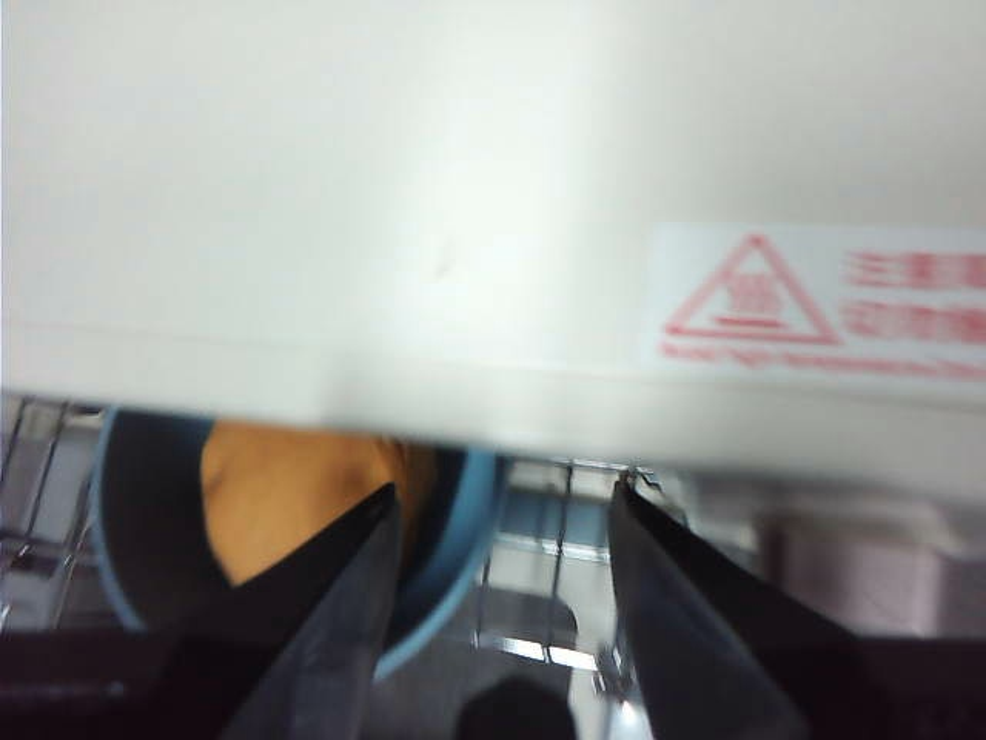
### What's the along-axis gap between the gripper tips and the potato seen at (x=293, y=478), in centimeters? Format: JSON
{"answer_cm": 4.0}

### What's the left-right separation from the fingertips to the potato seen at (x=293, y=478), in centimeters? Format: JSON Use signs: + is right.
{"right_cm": -5.4}

